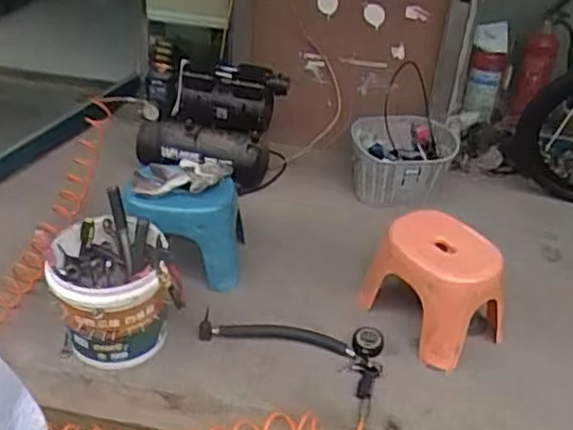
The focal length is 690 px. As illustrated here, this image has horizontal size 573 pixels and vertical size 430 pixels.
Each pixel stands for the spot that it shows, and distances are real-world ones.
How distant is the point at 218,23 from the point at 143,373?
118.5 cm

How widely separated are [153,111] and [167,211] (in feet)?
1.673

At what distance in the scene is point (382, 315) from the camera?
5.811 feet

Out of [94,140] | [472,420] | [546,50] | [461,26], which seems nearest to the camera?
[472,420]

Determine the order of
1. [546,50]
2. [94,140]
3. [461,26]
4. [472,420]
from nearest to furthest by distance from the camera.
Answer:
[472,420], [94,140], [461,26], [546,50]

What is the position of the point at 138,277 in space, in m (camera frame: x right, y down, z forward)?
(-0.314, 0.132, 1.450)

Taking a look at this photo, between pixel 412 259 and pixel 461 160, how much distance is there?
0.852 m

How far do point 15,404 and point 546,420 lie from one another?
54.13 inches

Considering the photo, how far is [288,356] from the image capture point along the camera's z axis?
5.335 ft

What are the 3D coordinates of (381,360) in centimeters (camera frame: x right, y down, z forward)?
(22.3, 34.0, 161.4)

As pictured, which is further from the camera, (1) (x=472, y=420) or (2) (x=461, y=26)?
(2) (x=461, y=26)

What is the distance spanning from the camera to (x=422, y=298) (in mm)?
1578

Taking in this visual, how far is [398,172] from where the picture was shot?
6.760 feet

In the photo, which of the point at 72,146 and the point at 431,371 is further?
the point at 72,146

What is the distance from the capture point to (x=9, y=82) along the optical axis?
2532mm

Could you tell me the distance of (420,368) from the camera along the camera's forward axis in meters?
1.614

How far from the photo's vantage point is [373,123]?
2162 millimetres

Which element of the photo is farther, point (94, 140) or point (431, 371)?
point (94, 140)

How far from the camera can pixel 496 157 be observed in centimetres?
233.6

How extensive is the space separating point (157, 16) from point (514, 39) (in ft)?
3.923

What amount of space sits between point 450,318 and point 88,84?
4.946 feet

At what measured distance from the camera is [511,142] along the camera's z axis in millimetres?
2276

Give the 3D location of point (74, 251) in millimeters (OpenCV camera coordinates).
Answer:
(-483, 83, 1561)
